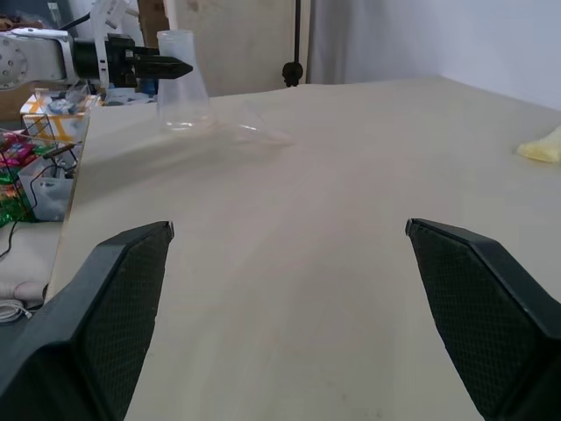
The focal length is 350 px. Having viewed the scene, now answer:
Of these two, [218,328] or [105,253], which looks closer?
[105,253]

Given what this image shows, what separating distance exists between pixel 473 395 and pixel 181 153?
1.377ft

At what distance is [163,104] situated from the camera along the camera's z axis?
0.50 metres

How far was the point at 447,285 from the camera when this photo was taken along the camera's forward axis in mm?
82

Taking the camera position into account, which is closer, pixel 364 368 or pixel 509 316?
pixel 509 316

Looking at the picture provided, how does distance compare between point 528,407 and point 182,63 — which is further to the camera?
point 182,63

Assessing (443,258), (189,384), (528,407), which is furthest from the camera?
(189,384)

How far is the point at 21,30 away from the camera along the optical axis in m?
0.37

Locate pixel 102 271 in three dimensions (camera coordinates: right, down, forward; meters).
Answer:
(-0.033, 0.012, 0.067)

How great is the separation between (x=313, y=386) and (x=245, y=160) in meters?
0.30

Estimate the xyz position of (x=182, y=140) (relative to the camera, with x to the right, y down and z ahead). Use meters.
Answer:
(-0.129, -0.097, 0.480)

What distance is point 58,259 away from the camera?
0.900 feet

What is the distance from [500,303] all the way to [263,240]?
0.768ft

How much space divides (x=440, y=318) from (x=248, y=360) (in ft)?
0.45

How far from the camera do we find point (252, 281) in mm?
251

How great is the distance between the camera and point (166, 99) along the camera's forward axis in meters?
0.49

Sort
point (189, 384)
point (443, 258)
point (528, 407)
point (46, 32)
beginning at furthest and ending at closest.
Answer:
1. point (46, 32)
2. point (189, 384)
3. point (443, 258)
4. point (528, 407)

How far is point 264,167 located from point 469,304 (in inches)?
13.82

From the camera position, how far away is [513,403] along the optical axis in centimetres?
6.2

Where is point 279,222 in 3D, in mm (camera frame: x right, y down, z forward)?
(3, 10, 314)

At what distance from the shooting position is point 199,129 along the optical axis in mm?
518

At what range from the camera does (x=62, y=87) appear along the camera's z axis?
1.356ft
